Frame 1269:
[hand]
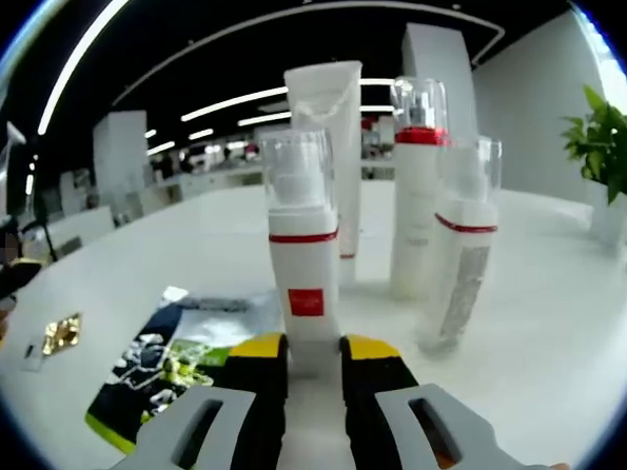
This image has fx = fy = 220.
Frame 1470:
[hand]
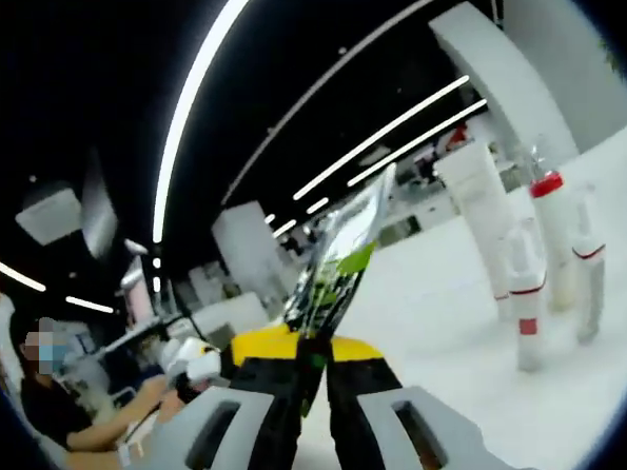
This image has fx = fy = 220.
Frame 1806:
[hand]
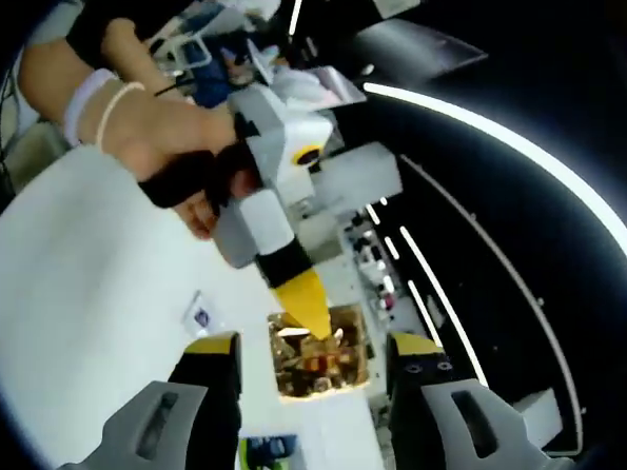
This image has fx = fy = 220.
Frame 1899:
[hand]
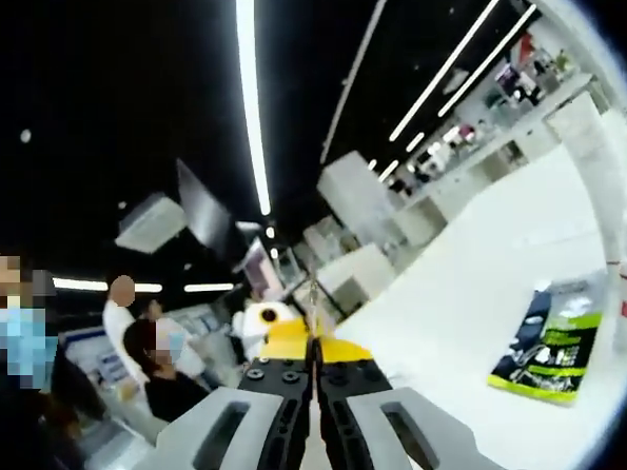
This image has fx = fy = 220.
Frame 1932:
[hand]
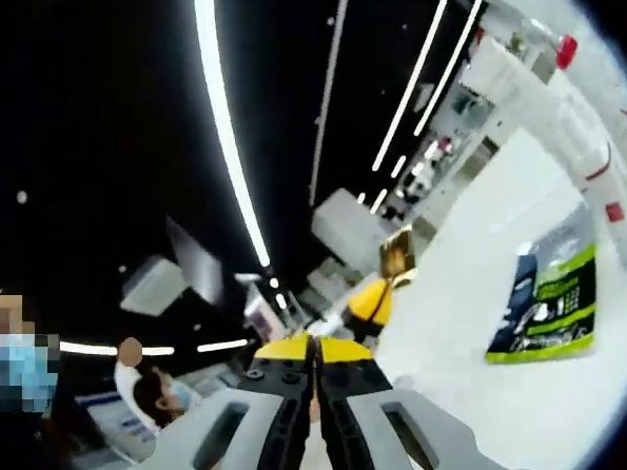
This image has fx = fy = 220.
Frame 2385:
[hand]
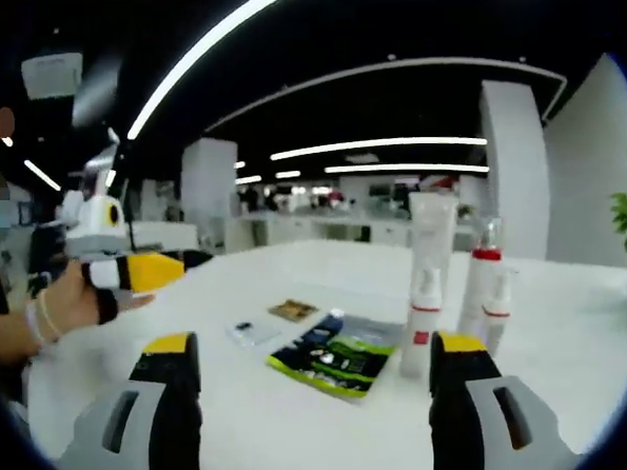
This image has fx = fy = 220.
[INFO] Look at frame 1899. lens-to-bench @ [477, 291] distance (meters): 0.318
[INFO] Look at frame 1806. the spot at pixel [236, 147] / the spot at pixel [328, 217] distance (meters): 3.799
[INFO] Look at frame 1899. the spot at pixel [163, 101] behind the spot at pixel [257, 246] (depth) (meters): 0.614
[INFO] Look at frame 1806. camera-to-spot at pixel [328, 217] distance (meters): 3.896
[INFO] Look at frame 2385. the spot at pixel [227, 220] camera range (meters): 3.716
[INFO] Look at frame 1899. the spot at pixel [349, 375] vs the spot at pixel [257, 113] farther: spot at pixel [257, 113]
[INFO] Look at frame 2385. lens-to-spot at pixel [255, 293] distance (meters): 0.449
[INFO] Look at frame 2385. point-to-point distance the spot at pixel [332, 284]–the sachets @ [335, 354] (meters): 0.289
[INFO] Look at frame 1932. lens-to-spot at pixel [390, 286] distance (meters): 0.236
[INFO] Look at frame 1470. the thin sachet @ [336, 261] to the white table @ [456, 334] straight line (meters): 0.237
